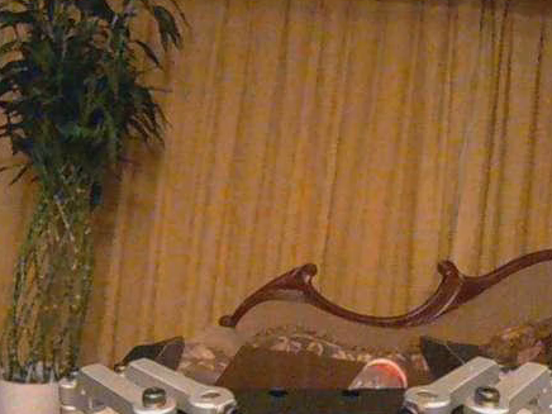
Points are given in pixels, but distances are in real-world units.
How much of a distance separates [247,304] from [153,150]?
107.3cm

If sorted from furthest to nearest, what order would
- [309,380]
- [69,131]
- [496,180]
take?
[496,180] → [69,131] → [309,380]

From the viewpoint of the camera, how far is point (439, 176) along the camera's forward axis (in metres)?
2.532

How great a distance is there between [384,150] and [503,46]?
0.809m

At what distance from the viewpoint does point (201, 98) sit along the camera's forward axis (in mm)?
2653

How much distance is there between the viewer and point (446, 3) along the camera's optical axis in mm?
2594

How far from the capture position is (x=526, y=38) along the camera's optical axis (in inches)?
101.28

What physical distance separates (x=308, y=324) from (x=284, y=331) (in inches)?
6.83

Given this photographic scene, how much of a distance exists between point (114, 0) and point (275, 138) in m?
1.037

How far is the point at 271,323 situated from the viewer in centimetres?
195.6

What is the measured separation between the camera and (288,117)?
2614mm

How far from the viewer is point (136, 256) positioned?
8.619ft

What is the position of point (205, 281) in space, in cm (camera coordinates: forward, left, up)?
(262.0, 37.0, -39.7)

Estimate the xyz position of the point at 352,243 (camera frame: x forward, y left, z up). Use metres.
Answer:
(2.570, -0.396, -0.192)

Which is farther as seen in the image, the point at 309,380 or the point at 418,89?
the point at 418,89

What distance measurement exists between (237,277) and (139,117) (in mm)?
945

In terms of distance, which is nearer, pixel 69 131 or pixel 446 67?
pixel 69 131

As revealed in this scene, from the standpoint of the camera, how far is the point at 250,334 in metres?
1.943

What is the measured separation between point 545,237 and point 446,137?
27.99 inches

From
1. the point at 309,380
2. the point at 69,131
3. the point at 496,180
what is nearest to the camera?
the point at 309,380

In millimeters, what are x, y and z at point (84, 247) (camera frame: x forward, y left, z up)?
(2052, 793, -169)

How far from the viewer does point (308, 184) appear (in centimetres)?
259.2
